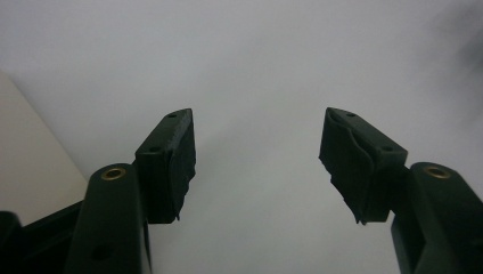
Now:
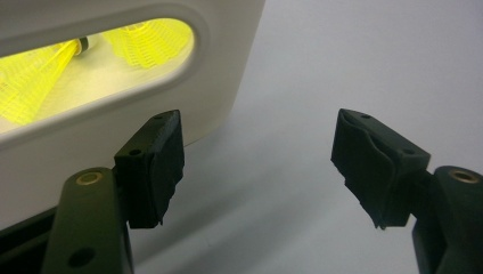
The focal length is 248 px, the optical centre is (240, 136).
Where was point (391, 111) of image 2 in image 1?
[321, 226]
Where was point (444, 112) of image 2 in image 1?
hidden
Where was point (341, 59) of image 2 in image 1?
[267, 173]
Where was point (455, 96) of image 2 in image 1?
hidden
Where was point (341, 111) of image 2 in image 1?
on the gripper
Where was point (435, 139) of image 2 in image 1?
[366, 247]
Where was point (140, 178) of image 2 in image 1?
on the gripper
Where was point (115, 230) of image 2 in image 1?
on the gripper
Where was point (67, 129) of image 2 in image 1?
moved
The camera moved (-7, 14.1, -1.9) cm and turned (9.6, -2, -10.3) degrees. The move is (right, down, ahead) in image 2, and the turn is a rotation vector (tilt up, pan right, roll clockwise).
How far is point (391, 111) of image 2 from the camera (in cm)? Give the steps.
Match in image 1: (321, 226)
Lens distortion: small
Without the rotation = (321, 226) rotated by (-9.6, 2, 10.3) degrees = (315, 294)
Parallax in y = 294 - 111 = 183 px
Pixels from centre = 294 - 136 = 158 px
Depth = (focal length × move down - pixels from centre × move ahead) / parallax = (248 × 14.1 - 158 × (-1.9)) / 183 = (3496.8 - (-300.2)) / 183 = 3797 / 183 = 20.7 cm
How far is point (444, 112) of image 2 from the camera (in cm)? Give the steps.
Match in image 1: hidden, so can't triangulate
Depth by eye ≈ 21.7 cm
